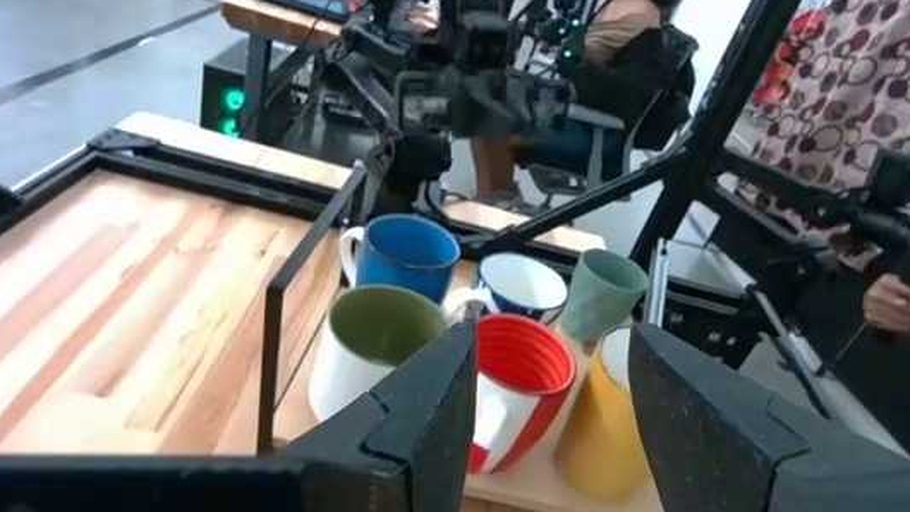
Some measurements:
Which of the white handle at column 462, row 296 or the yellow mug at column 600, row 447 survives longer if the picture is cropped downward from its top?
the yellow mug
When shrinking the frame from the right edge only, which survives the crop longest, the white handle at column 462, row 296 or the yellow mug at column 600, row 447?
the white handle
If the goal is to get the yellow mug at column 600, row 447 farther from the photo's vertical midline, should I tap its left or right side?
left
